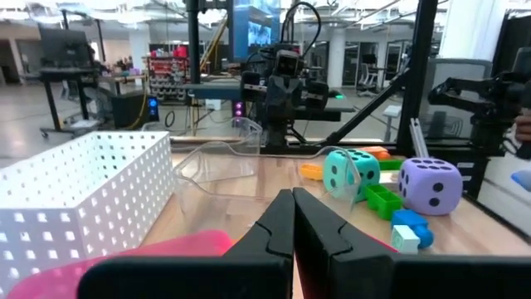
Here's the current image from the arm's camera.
For the jaws to reach the white perforated basket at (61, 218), they need to travel 7.8in to the left, 3.3in down and 4.3in forward.
